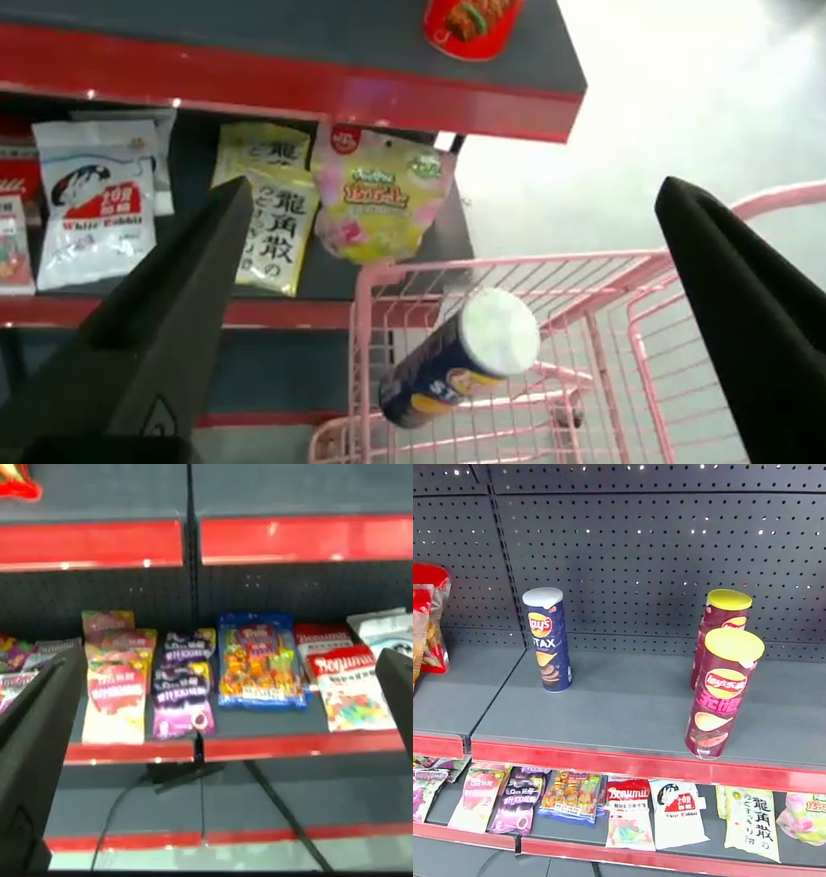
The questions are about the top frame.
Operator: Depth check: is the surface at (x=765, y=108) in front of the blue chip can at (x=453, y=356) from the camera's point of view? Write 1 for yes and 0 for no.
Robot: 0
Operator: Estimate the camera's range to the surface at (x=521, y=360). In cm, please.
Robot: 39.9 cm
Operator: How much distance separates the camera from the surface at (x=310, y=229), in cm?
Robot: 72.9 cm
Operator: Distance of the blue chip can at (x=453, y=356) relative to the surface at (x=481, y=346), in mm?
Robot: 33 mm
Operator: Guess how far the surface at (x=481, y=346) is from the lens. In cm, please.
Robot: 40.0 cm
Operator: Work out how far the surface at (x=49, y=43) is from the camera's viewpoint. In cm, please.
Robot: 31.1 cm
